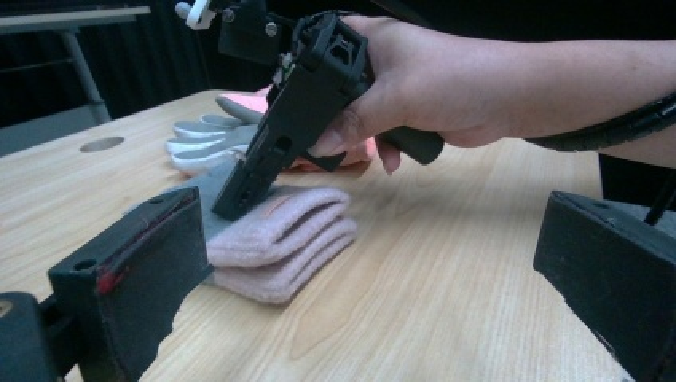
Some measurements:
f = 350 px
### does pixel (x=613, y=276) sit closer to the lens than pixel (x=310, y=204) does
Reply YES or NO.
YES

### How far is pixel (x=488, y=303) from me, looking through this camera? Tell me briefly.
18.0 cm or so.

### For this image, determine the depth of pixel (x=157, y=253). Tell me briefly.
Estimated at 7.2 cm.

### What depth does the camera see pixel (x=365, y=265) at? Answer in a sentence.
It's roughly 21.1 cm from the lens.

### Seen from the camera, which is farther off, pixel (x=10, y=265) or pixel (x=305, y=150)? Tell me briefly.
Pixel (x=10, y=265).

### What is the distance between pixel (x=10, y=265) and pixel (x=310, y=204), measured point to point? Answer in a sentence.
They're about 21.3 cm apart.

### Kindly provide the distance between pixel (x=365, y=265) and pixel (x=488, y=303). Tell me briefly.
About 7.1 cm.

### Compute the norm of the vector from pixel (x=157, y=253) to pixel (x=613, y=276). Tell me briefly.
Looks like 9.5 cm.

